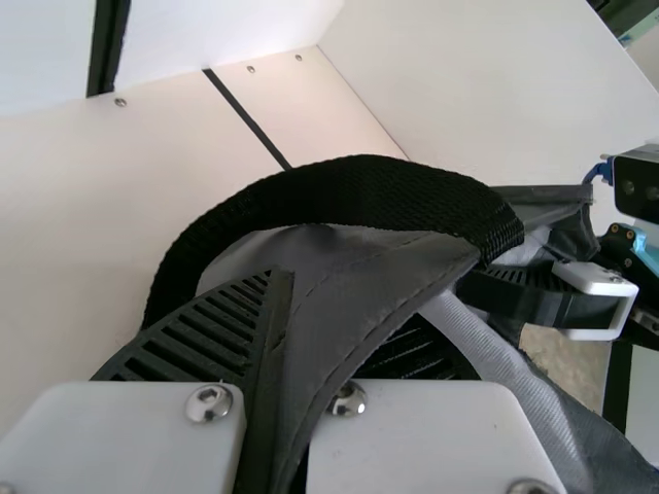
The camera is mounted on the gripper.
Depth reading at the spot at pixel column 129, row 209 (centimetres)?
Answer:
49.0
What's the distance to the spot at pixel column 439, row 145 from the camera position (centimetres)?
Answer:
80.7
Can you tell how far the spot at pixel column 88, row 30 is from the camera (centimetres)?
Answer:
44.1
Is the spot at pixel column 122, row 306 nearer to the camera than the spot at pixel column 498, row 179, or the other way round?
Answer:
spot at pixel column 122, row 306
